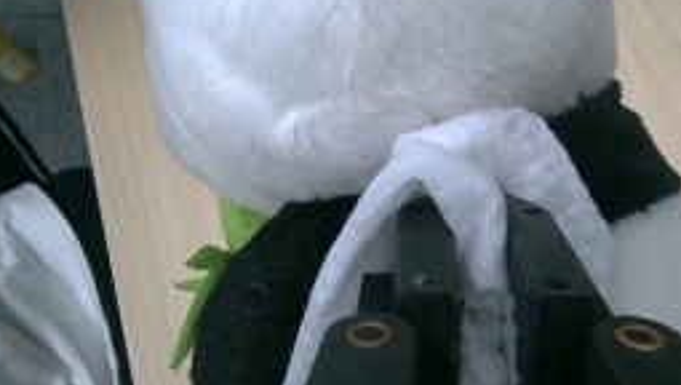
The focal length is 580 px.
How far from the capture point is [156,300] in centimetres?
26.7

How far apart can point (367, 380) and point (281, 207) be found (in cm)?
8.1

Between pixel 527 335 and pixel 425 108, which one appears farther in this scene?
pixel 425 108

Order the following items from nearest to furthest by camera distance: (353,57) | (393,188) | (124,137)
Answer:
(393,188) < (353,57) < (124,137)

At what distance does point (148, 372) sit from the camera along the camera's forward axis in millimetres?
254

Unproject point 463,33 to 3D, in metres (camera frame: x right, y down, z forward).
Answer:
(0.027, -0.035, 0.125)

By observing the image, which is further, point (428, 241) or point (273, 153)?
point (273, 153)

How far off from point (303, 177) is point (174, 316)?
15.7cm

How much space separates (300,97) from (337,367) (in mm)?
81

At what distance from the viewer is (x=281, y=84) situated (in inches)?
5.24

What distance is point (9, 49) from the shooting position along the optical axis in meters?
1.19

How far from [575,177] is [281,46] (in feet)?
0.22

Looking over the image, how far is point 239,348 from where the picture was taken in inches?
4.27

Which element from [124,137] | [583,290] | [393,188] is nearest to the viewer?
[583,290]

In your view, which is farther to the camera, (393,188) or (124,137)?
(124,137)

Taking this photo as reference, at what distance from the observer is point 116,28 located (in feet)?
1.11

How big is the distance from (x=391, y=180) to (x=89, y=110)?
0.26 meters

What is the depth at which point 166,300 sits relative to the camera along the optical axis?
0.27 m

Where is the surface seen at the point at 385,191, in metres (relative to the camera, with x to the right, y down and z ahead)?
(0.008, 0.000, 0.096)

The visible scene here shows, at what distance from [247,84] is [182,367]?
15.8 cm

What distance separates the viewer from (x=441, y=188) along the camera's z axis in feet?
0.30

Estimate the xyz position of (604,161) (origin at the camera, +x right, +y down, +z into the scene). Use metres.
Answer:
(0.060, -0.007, 0.126)

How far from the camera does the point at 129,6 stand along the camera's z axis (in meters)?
0.34
